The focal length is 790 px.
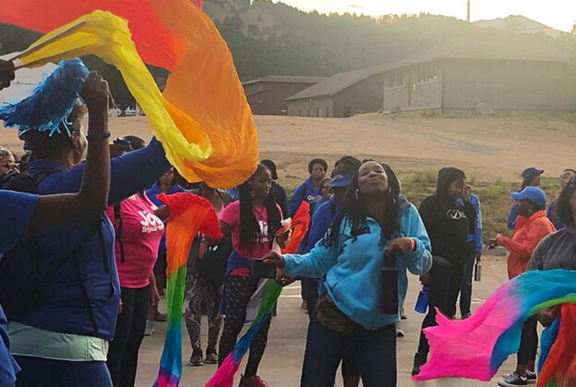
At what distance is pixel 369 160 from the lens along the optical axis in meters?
5.03

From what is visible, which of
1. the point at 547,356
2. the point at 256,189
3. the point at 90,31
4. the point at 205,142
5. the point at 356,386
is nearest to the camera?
the point at 90,31

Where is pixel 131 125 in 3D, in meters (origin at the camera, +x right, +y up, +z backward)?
(-6.88, 3.00, -34.81)

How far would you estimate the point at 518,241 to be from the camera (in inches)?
274

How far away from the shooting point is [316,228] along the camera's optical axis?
21.7 feet

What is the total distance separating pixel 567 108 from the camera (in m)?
48.6

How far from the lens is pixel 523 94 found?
46.9m

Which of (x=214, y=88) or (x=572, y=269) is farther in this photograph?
(x=572, y=269)

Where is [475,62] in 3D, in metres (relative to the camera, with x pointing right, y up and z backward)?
(10.89, 7.59, -46.03)

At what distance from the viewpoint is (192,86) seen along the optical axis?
3426 mm

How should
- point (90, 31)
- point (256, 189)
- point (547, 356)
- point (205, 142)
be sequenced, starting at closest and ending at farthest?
point (90, 31), point (205, 142), point (547, 356), point (256, 189)

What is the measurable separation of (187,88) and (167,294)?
2085 millimetres

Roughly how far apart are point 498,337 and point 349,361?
131 centimetres

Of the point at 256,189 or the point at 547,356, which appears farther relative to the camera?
the point at 256,189

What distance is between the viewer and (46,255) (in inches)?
115

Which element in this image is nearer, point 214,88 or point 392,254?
point 214,88

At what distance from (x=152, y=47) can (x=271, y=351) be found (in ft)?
15.9

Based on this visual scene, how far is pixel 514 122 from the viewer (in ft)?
135

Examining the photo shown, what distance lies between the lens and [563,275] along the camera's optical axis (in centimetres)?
418

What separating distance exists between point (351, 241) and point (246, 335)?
1.63 metres

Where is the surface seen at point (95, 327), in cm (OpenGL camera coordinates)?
(-74, -51, -304)

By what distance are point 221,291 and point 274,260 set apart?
104 inches

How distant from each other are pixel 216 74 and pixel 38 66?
99cm
